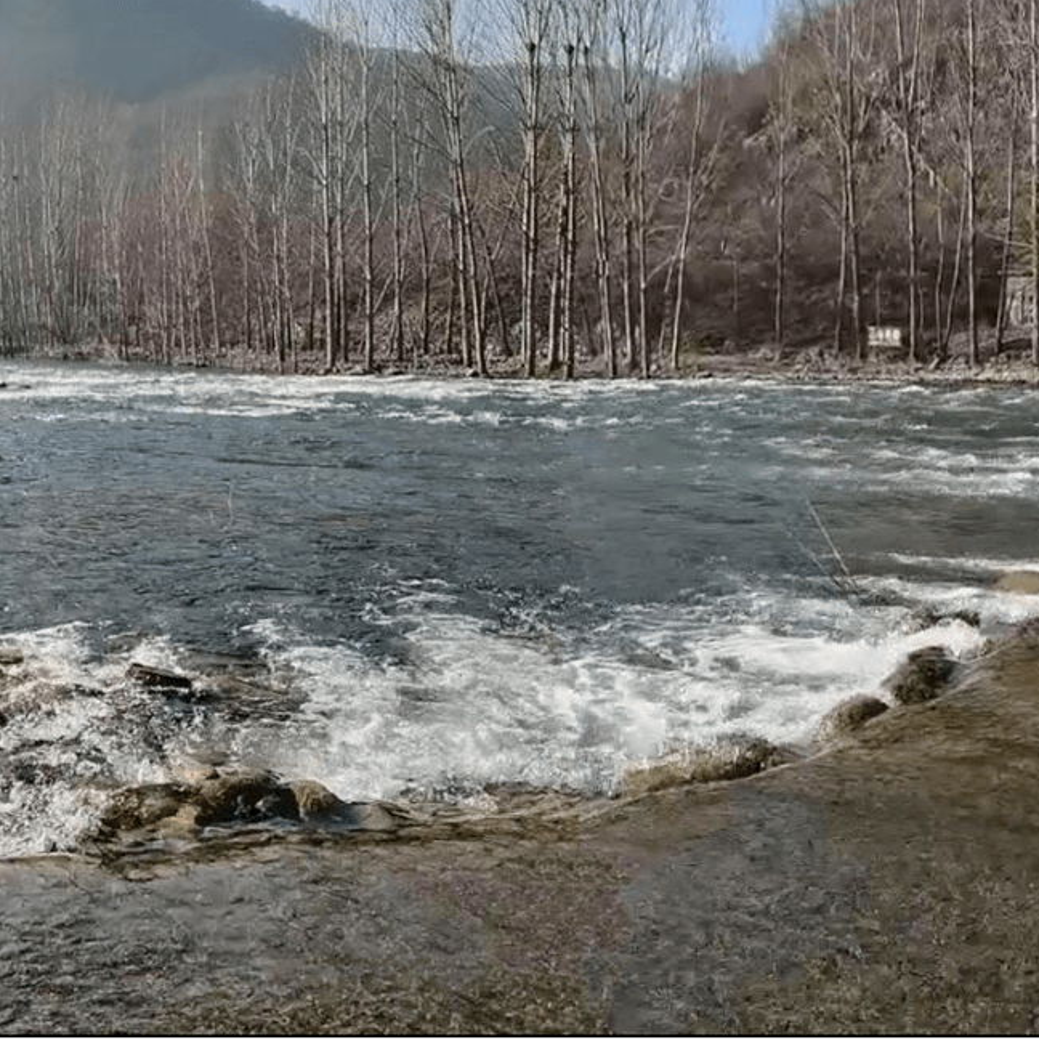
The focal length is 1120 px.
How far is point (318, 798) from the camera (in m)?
4.246
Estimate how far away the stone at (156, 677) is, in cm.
578.1
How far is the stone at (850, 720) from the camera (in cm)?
518.0
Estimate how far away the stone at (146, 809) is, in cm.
418.0
